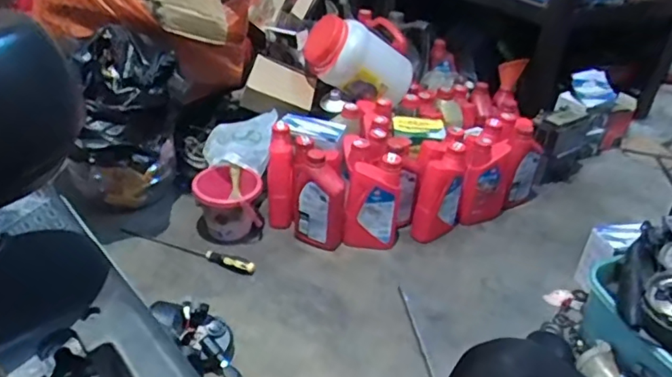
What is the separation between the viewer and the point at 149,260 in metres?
1.149

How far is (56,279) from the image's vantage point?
43.3cm

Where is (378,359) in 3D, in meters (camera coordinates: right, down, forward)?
(0.079, 0.321, 1.006)

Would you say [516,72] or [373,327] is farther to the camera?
[516,72]

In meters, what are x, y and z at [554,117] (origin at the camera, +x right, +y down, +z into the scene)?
(0.641, -0.208, 1.579)

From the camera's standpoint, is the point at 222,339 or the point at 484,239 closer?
the point at 222,339

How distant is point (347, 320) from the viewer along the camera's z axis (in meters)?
1.094

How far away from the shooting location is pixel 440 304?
1.152m

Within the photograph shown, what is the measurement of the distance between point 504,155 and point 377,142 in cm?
33.1

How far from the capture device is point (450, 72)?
2.016m

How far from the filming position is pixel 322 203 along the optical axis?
121.6cm

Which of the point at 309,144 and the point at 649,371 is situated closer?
the point at 649,371

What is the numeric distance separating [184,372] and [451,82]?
1.816 m

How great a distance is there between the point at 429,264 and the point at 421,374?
337 mm

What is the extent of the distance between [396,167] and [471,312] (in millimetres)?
357

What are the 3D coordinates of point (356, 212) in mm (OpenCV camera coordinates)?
(47, 55, 1233)

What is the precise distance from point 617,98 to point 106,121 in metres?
1.627

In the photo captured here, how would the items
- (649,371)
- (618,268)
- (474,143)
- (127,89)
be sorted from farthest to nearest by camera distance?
(474,143) > (127,89) > (618,268) > (649,371)

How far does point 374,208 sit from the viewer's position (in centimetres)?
123.2

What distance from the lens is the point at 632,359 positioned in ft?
3.041

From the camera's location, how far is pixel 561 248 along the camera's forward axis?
1.358 metres

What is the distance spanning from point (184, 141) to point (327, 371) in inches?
33.82

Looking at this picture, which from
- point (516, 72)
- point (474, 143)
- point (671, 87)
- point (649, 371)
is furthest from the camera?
point (671, 87)
